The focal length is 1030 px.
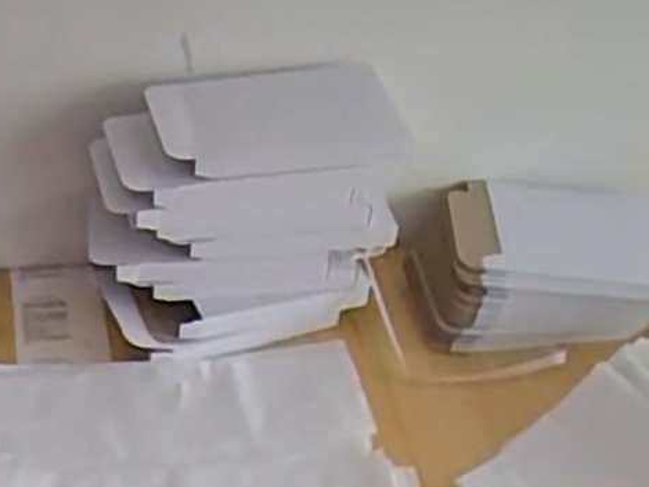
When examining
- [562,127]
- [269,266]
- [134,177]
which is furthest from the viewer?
[562,127]

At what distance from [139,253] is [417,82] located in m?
0.216

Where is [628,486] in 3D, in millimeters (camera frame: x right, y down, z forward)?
(173, 138, 610)

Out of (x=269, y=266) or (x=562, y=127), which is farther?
(x=562, y=127)

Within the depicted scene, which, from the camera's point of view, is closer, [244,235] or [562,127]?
[244,235]

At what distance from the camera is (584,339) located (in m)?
0.720

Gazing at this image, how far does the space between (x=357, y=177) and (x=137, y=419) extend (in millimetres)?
202

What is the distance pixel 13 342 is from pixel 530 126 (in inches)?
15.25

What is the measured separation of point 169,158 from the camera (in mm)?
600

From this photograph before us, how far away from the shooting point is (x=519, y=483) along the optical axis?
0.624 metres

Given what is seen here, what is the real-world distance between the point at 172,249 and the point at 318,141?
0.373 ft

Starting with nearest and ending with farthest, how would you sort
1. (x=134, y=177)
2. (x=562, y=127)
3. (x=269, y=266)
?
(x=134, y=177) < (x=269, y=266) < (x=562, y=127)

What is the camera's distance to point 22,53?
66.6 centimetres

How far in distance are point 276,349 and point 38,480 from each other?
0.593 feet

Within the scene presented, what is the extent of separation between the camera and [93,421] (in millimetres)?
631

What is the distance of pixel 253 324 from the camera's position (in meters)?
0.682

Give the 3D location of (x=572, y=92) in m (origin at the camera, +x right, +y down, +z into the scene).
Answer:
(0.165, -0.102, 0.703)

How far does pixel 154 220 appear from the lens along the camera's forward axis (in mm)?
611

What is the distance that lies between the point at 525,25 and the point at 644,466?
10.52 inches

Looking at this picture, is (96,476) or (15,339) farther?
(15,339)

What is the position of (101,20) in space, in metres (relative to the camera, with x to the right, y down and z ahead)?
(-0.142, -0.142, 0.644)

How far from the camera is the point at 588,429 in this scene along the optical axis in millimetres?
635

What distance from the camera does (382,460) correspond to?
629 mm
